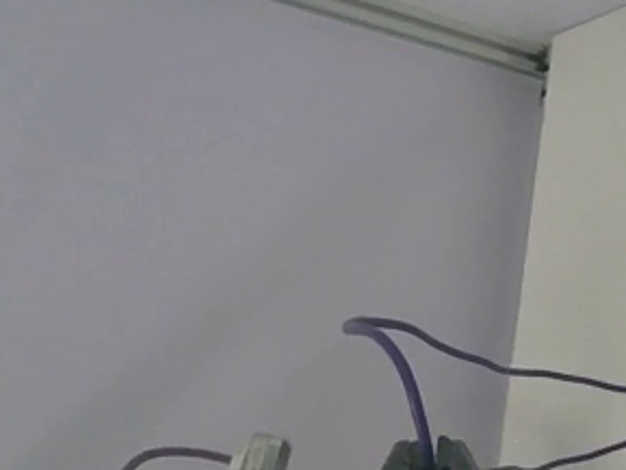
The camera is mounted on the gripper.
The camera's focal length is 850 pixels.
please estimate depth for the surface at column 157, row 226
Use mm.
I'd estimate 874 mm.
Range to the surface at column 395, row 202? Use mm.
Looks like 963 mm.
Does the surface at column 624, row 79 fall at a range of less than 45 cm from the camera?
no
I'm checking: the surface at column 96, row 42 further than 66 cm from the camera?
yes
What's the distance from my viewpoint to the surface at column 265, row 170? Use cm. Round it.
Roughly 91 cm from the viewpoint.
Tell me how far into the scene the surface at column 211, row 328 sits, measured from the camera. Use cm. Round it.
The camera is 89 cm from the surface at column 211, row 328.
